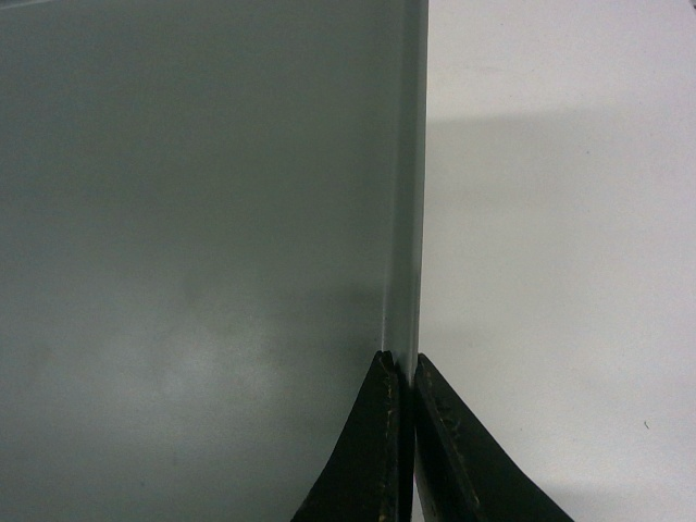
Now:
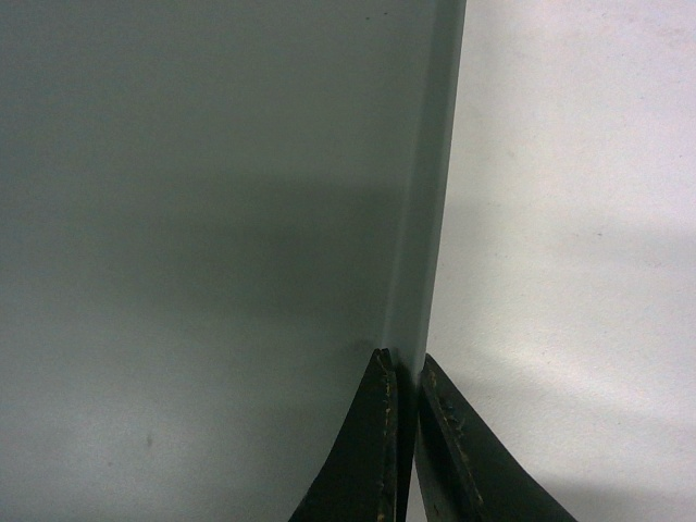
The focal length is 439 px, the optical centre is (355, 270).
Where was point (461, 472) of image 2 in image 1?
on the gripper
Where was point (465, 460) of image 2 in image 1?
on the gripper
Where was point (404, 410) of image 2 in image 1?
on the gripper
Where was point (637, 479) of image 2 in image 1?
[478, 245]
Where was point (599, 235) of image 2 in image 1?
[451, 160]
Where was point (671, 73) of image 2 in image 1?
[473, 91]
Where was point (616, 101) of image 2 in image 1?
[451, 107]
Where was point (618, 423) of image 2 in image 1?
[468, 227]
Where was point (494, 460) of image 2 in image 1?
on the gripper
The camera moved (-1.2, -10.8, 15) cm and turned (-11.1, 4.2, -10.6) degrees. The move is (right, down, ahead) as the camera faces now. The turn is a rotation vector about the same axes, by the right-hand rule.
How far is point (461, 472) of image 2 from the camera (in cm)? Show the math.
Same point in image 1: it moves with the camera, so can't triangulate
Depth ≈ 6.6 cm
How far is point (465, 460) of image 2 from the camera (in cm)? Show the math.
Same point in image 1: it moves with the camera, so can't triangulate
Depth ≈ 6.8 cm
